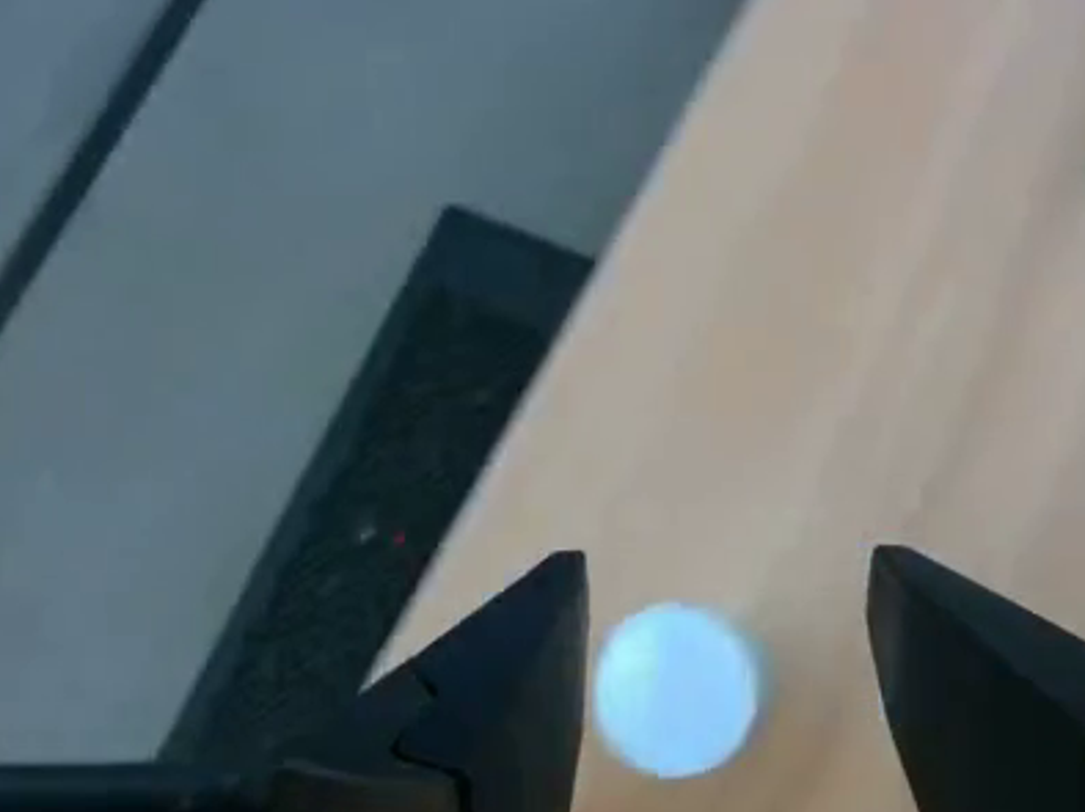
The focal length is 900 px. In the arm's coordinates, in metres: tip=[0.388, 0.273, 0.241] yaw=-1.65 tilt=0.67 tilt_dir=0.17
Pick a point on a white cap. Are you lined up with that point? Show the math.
White cap: at (676, 672)
Where the gripper would land if it went straight down: (777, 643)
Error right in the image: about -0.012 m
Error up in the image: about -0.009 m
Image right, in the arm's axes = (cos(yaw), sin(yaw)) = (cos(-1.65), sin(-1.65)) = (-0.079, -0.997)
Image up, in the arm's axes = (-sin(yaw), cos(yaw)) = (0.997, -0.079)
Move = error right * image right + error up * image up = -0.012 * (-0.079, -0.997) + (-0.009) * (0.997, -0.079) = (-0.008, 0.013) m
Target = tip + move = (0.388, 0.273) + (-0.008, 0.013) = (0.380, 0.286) m
Length of the move = sqrt((-0.008)^2 + 0.013^2) = 0.015 m
Lined up (within 0.02 m)? 0.015 < 0.02, so yes
